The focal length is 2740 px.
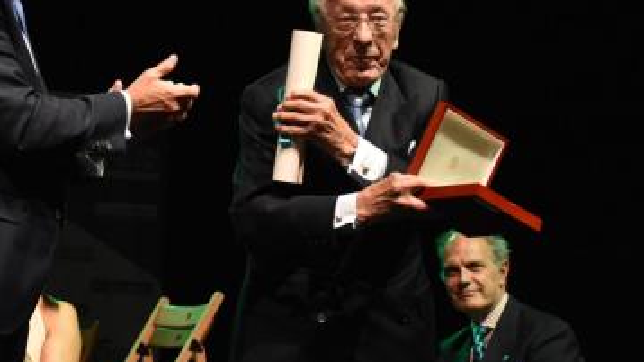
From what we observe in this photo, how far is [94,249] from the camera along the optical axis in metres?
11.9

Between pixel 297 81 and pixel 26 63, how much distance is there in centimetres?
56

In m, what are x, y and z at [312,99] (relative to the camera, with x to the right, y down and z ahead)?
(-0.02, -0.14, 4.71)

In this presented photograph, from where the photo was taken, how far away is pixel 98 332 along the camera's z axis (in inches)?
457

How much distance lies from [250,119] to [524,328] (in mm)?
2930

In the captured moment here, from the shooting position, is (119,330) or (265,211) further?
(119,330)

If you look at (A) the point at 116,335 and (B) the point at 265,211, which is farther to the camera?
(A) the point at 116,335

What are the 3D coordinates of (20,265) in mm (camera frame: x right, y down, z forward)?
(-465, 130, 4225)

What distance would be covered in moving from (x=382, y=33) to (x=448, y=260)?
3.42m

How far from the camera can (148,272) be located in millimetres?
11926

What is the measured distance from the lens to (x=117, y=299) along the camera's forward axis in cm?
1178

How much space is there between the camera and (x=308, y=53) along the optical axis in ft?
15.7

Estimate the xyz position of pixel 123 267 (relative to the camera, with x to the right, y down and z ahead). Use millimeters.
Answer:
(-863, 375, 11900)

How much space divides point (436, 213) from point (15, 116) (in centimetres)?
88

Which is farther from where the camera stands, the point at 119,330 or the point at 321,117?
the point at 119,330

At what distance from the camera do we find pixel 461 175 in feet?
15.8

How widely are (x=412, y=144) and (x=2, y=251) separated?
1114mm

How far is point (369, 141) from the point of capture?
4.96m

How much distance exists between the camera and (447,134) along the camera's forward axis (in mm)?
4738

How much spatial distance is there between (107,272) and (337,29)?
6843mm

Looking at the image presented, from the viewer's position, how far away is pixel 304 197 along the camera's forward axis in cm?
477
